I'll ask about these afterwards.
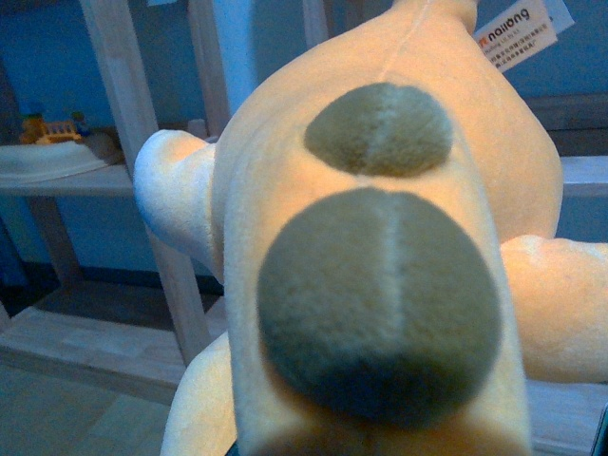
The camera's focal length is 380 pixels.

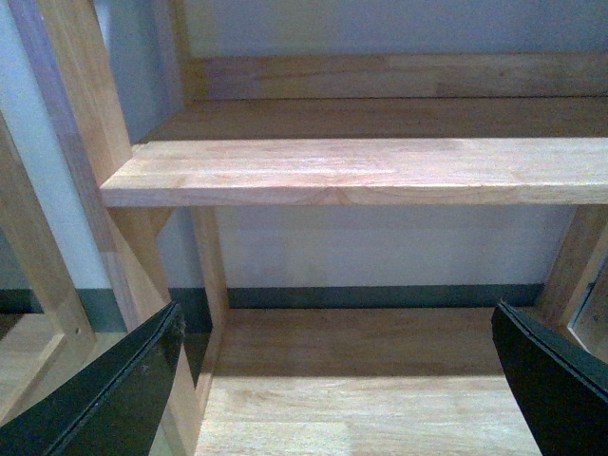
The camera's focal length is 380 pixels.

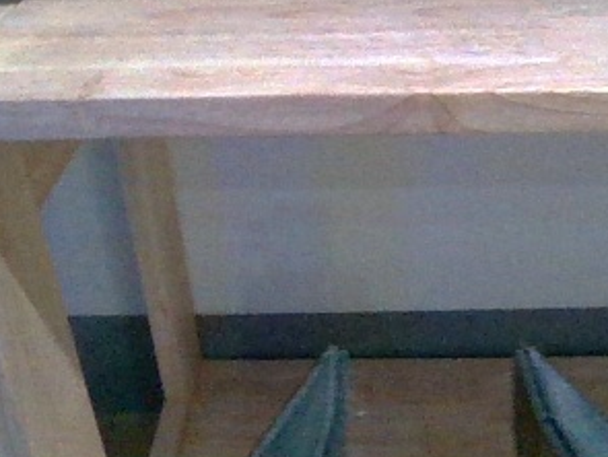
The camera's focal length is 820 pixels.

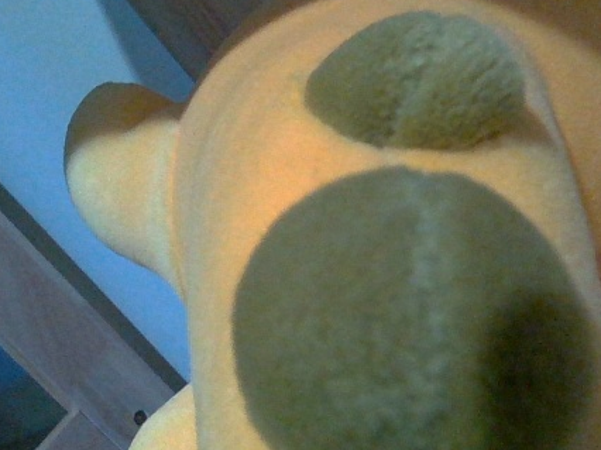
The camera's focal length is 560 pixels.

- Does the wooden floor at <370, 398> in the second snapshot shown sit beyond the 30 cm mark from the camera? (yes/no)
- Yes.
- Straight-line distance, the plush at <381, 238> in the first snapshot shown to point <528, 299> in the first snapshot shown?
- 5.2 cm.
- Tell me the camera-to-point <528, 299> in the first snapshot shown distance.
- 9.5 cm.
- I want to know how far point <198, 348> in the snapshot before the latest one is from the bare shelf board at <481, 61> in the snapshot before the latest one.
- 50.8 cm.
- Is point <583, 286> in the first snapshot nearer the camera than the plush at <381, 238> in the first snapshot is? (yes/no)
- No.
